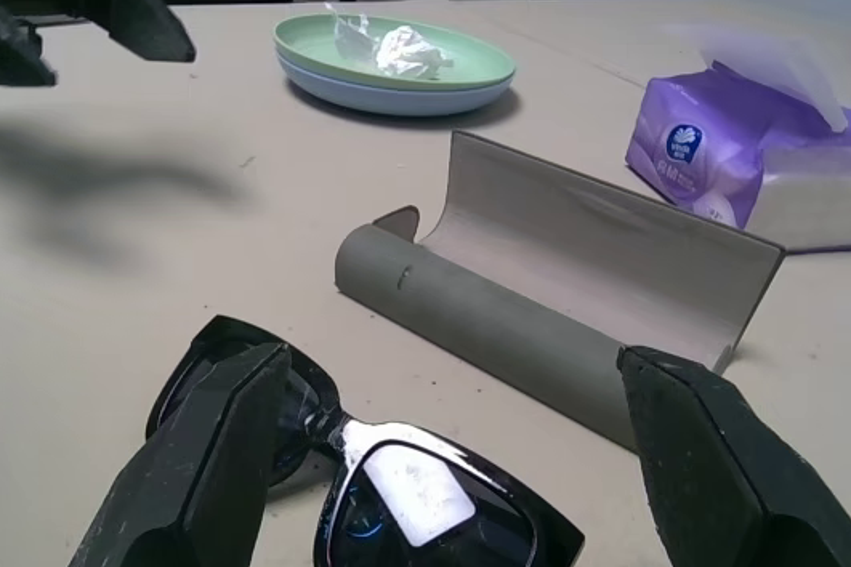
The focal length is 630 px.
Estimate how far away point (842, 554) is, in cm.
6.9
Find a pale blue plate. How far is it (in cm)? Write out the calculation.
Position in the image: (350, 95)
Endpoints: (291, 80), (492, 100)
Size in the image = √((492 − 291)² + (100 − 80)²) = 202 px
True size ≈ 14.6 cm
Distance = focal length × true size ÷ size in the image = 630 × 14.6 ÷ 202 = 45.5 cm
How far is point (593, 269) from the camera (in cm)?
28.2
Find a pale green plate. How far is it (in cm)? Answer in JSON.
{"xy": [473, 66], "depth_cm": 51.9}
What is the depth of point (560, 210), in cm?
28.1
